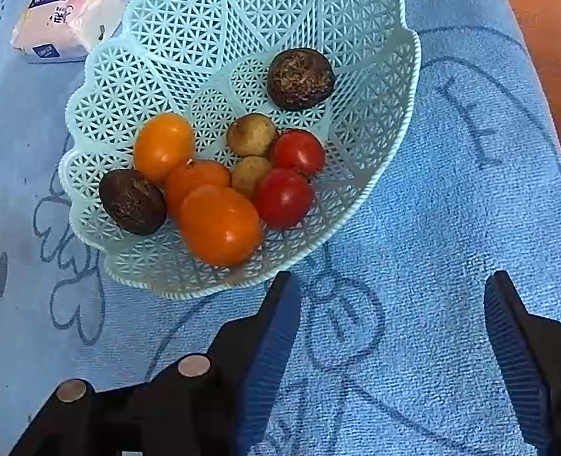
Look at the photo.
Along the camera's viewing axis, point 470,251 is 7 inches out.
From the camera, point 30,14 is more distant than point 387,423 by 6 inches.
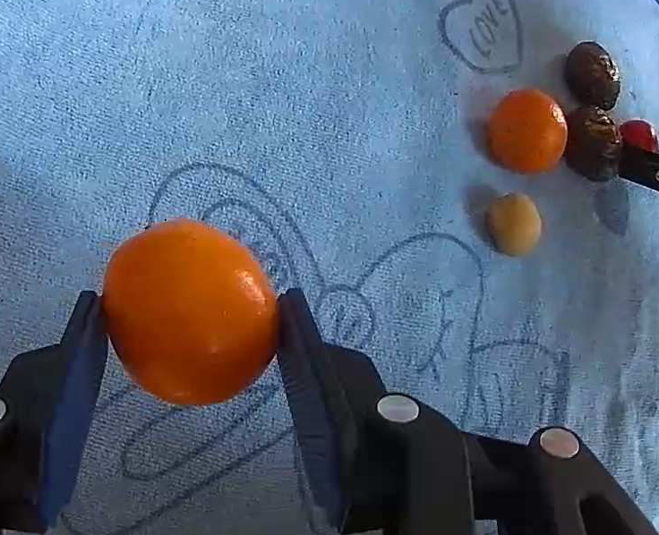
Along the camera's viewing axis, point 216,465 is 8 inches out.
From the camera, point 488,15 is more distant than point 59,179 by 4 inches.
